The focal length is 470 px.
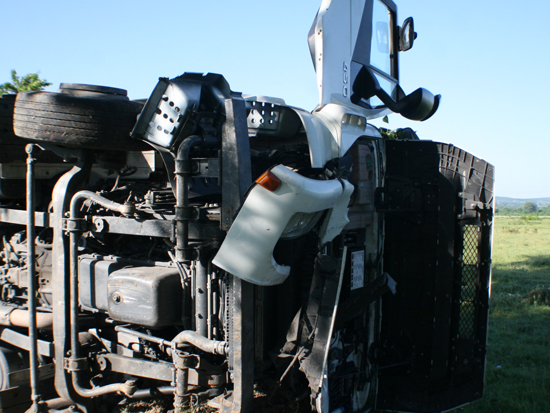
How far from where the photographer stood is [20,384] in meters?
3.99

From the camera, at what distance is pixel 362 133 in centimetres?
346

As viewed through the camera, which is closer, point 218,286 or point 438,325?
point 218,286

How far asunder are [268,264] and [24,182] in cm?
296

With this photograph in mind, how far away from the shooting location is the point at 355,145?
3.71 metres

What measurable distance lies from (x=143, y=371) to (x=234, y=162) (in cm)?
170

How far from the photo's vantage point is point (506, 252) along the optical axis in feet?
49.8

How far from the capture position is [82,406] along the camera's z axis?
11.7 ft

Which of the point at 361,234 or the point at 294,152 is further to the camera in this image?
the point at 361,234

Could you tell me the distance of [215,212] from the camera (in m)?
2.99

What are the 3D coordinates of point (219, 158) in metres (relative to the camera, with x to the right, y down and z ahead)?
(-0.32, -0.27, 2.69)

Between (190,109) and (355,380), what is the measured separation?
2.62 m

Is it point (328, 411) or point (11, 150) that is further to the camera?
point (11, 150)

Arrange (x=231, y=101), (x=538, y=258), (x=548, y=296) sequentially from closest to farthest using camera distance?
(x=231, y=101) < (x=548, y=296) < (x=538, y=258)

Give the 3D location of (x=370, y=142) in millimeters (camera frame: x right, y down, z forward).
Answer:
(827, -560, 4030)

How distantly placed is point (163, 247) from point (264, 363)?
1160 mm

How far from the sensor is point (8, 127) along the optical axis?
373cm

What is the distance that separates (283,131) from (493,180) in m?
2.22

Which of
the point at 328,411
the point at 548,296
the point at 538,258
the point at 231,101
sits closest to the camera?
the point at 231,101

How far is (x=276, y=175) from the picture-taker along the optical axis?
8.00ft

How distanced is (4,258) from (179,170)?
9.64 ft

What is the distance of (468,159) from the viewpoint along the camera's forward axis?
4.22 m

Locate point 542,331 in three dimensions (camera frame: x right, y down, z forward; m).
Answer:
(3.87, 1.81, 6.65)
